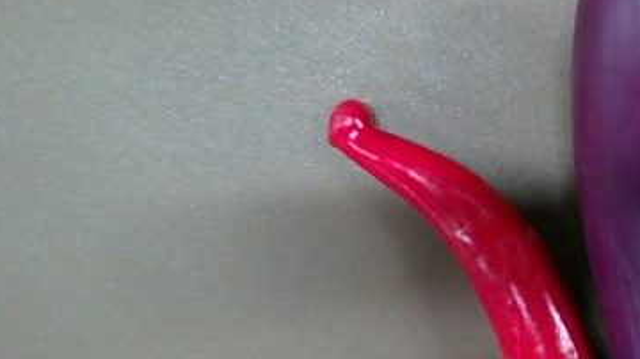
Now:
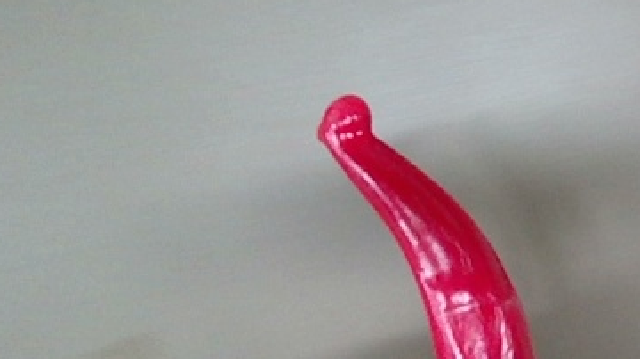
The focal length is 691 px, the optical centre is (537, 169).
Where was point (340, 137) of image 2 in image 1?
moved
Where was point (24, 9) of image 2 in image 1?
out of view
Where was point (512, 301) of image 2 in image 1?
moved
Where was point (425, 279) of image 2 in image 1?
moved
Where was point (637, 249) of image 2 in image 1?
out of view
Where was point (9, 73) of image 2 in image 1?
out of view
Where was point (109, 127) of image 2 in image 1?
out of view
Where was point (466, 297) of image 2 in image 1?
moved
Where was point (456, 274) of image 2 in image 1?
moved
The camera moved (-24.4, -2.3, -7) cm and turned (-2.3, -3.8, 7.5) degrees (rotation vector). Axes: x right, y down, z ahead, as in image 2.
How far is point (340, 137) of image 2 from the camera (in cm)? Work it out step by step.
Match in image 1: it moved, so can't triangulate
Estimated depth ≈ 14.8 cm
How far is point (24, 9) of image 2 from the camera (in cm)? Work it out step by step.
Match in image 1: out of view, so can't triangulate
Estimated depth ≈ 21.8 cm
